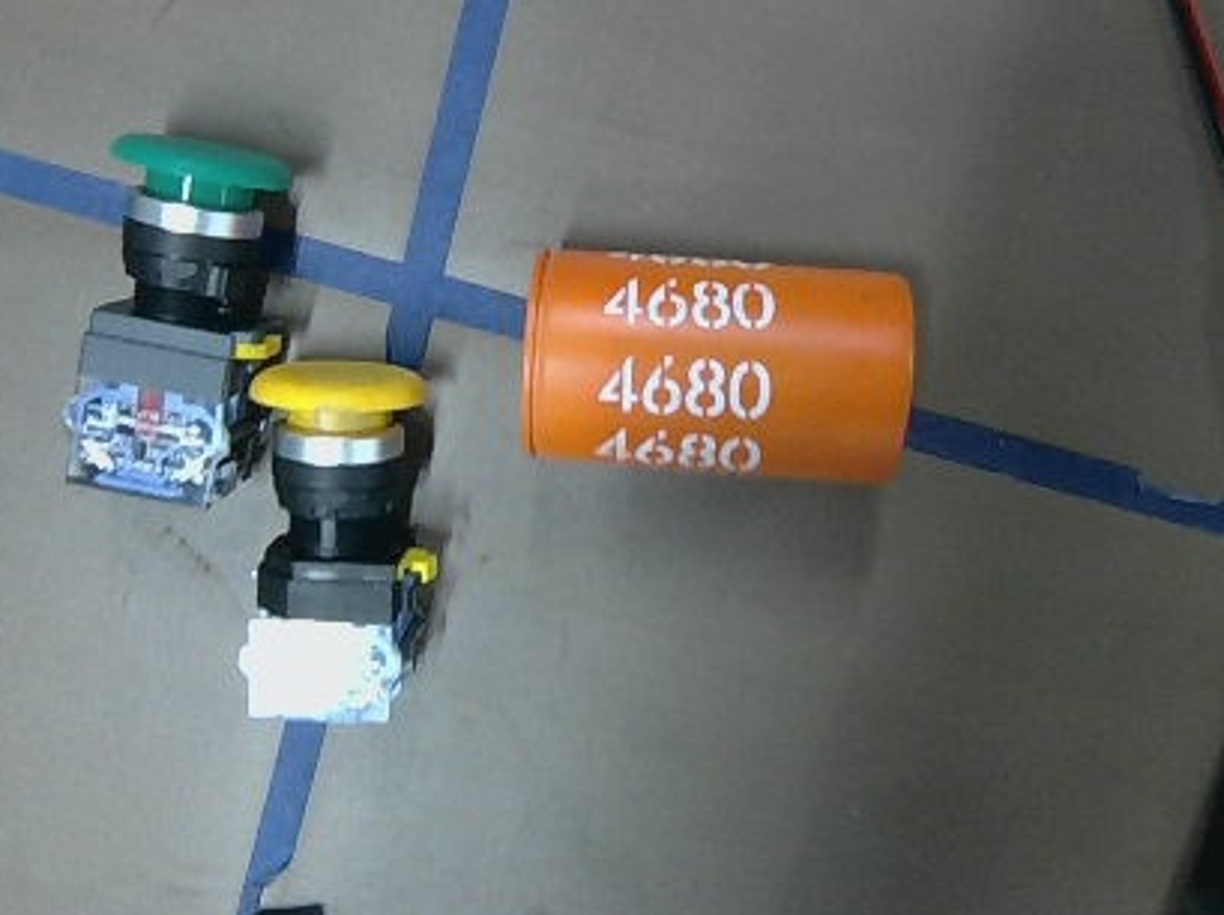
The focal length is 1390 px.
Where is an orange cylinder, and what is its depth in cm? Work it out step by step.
Position in the image: (680, 366)
Edges: (524, 352), (912, 381)
Apparent size = √((912 − 524)² + (381 − 352)²) = 389 px
Physical size ≈ 7.9 cm
Depth = focal length × physical size / apparent size = 1390 × 7.9 / 389 = 28.2 cm
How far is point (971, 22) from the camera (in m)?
0.317
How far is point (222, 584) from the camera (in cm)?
33.8
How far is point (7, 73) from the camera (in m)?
0.323
